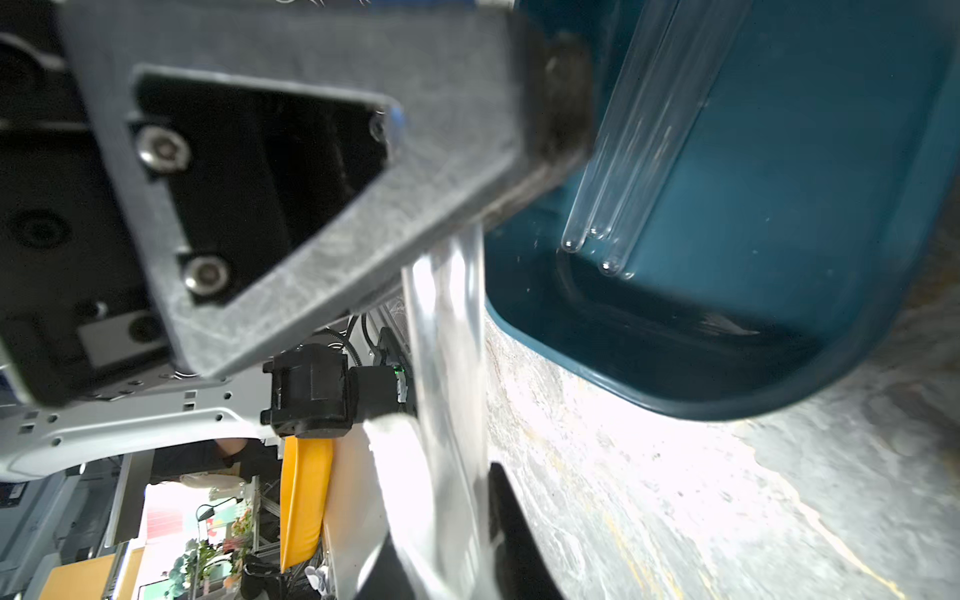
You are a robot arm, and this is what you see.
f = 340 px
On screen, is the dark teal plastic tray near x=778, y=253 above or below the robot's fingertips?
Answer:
above
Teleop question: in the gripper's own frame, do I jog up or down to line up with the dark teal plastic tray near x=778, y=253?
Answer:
up
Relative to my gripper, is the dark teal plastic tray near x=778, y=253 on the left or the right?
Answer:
right
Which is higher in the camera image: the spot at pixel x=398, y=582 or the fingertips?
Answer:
the fingertips
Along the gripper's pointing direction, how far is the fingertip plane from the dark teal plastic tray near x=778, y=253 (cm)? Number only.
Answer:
6.6
